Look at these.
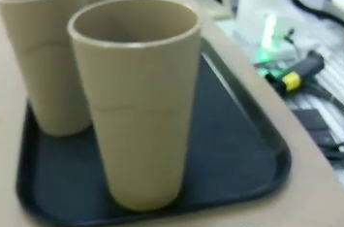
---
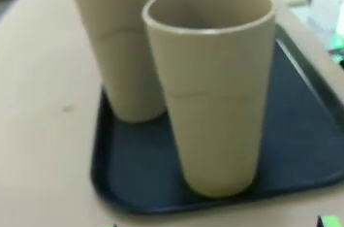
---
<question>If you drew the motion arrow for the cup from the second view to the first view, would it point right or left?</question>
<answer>left</answer>
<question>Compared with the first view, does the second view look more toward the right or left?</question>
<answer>left</answer>
